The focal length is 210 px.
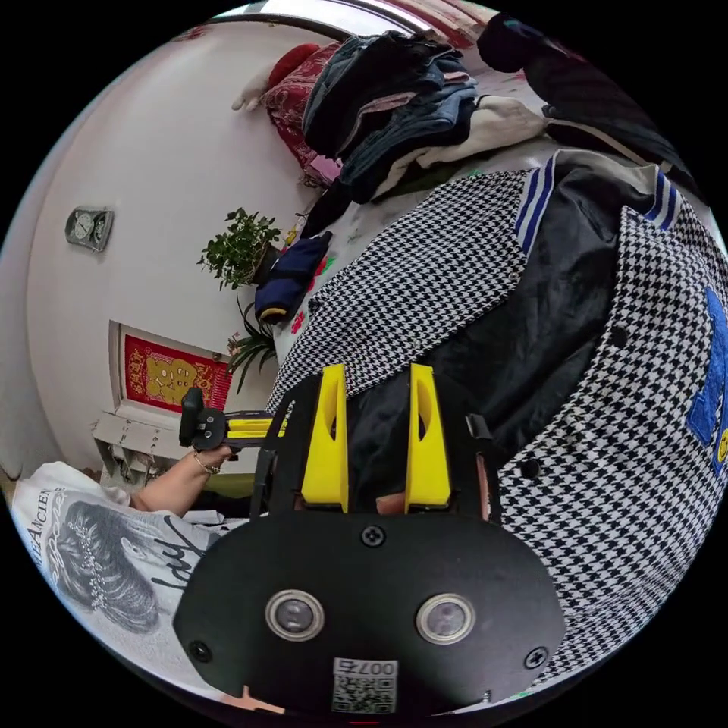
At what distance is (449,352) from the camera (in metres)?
0.21

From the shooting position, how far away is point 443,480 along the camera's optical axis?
0.06 meters

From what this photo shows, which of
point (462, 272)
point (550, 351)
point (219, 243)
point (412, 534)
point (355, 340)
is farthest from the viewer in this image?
point (219, 243)

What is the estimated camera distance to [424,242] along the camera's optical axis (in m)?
0.23

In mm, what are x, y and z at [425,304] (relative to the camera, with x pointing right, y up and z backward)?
(70, 75, -224)

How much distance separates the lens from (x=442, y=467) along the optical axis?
65 millimetres

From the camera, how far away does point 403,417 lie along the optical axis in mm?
226

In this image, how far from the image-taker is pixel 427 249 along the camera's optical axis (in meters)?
0.22

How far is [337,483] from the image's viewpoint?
6.3 cm

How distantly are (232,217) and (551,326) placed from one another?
1.13 metres

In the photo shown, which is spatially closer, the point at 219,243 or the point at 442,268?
the point at 442,268

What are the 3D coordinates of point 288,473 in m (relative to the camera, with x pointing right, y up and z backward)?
(-0.025, -0.035, -0.066)

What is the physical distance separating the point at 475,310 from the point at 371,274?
134mm

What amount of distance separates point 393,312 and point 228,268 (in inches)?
34.86

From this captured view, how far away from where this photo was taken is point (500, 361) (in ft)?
0.53

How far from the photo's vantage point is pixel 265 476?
65 millimetres

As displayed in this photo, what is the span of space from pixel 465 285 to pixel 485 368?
90mm

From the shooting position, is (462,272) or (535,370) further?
(462,272)

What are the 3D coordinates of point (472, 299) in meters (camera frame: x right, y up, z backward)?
(0.111, 0.072, -0.190)

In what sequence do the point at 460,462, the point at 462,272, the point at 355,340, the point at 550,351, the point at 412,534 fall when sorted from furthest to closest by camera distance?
1. the point at 355,340
2. the point at 462,272
3. the point at 550,351
4. the point at 460,462
5. the point at 412,534

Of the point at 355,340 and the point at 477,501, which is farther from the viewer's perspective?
the point at 355,340

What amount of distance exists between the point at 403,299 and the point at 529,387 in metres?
0.16

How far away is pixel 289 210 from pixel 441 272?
119.8 cm
